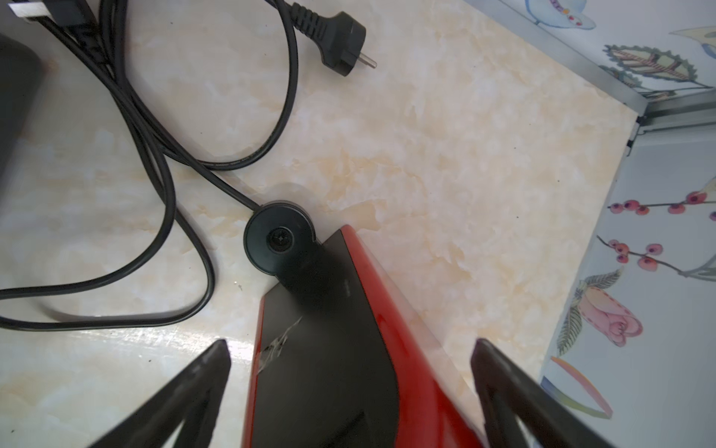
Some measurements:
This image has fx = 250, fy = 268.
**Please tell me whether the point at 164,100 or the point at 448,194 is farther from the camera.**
The point at 448,194

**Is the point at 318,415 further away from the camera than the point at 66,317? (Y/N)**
N

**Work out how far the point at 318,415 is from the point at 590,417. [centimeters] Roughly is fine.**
44 cm

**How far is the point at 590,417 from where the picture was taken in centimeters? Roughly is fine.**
33 cm

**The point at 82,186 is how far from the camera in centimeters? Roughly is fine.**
19 cm

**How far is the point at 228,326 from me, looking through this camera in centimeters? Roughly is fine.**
23 cm

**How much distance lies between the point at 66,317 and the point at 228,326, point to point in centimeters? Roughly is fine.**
12 cm

